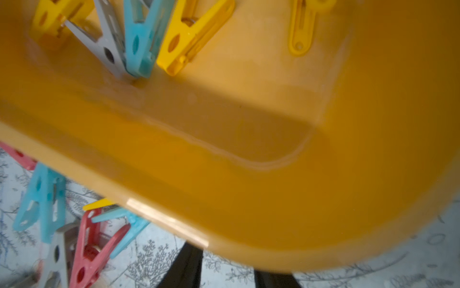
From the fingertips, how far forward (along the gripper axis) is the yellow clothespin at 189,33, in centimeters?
5.1 centimeters.
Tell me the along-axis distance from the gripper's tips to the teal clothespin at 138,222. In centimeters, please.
1.4 centimeters.
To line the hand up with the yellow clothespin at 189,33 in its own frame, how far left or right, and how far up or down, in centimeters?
Left by 2.4 centimeters / up by 10.0 centimeters.
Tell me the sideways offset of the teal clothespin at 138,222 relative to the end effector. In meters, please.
Left by 0.063 meters.
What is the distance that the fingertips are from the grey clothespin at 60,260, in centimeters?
12.3 centimeters.
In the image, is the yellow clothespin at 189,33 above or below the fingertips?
Above.
